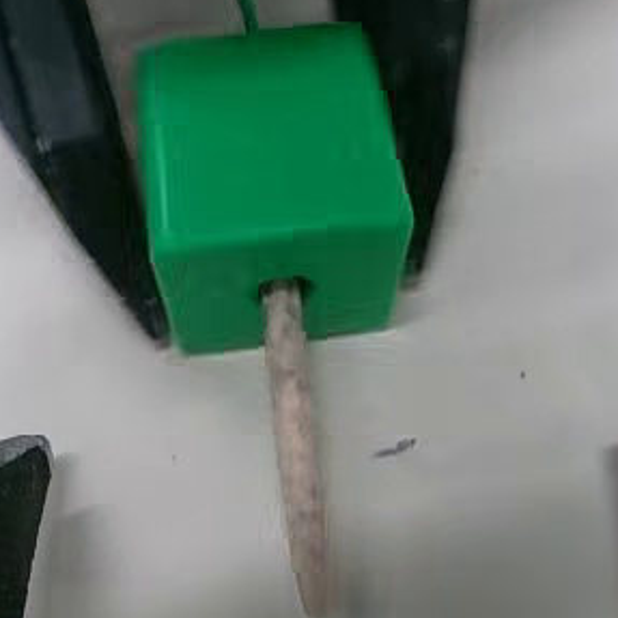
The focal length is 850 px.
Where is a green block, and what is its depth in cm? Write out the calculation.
Location: (265, 130)
Edges: (146, 202), (398, 169)
Apparent span = √((398 − 146)² + (202 − 169)²) = 254 px
True span ≈ 2.7 cm
Distance from the camera = focal length × true span ÷ apparent span = 850 × 2.7 ÷ 254 = 9.0 cm
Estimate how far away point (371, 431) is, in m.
0.108
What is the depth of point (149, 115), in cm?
9.7
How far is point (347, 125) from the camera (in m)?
0.093
